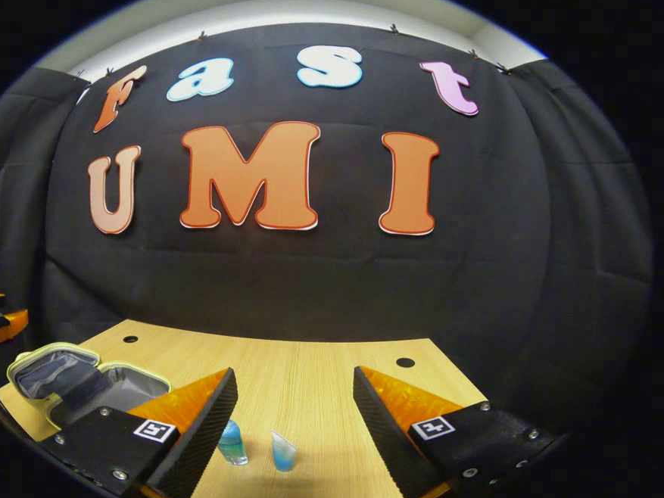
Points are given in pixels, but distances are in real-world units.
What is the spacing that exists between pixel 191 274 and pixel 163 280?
0.102 m

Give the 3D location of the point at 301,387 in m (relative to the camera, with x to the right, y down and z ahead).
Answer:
(-0.054, 0.343, 0.447)

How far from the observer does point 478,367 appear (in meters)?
0.699

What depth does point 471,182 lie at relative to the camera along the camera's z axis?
0.575 metres

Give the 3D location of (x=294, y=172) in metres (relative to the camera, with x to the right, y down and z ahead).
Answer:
(-0.082, -0.203, 0.532)

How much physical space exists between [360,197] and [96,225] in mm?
816

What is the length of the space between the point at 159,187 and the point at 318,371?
0.685 meters

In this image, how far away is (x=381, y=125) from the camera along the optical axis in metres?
0.533

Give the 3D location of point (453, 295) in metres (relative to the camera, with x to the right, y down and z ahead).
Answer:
(0.367, 0.146, 0.645)

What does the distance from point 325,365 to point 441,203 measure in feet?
1.812

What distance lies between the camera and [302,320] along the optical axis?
62.9cm

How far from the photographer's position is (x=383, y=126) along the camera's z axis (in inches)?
21.03

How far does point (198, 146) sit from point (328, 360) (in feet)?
2.348

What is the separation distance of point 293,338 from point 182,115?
0.804 metres

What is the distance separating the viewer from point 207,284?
58.4 centimetres

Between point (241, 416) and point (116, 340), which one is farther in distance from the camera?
point (116, 340)

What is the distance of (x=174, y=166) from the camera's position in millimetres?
505

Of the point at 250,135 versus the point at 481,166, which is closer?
the point at 250,135

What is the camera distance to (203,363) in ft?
1.575

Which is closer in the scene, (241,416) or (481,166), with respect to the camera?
(241,416)

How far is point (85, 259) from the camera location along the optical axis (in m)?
0.506
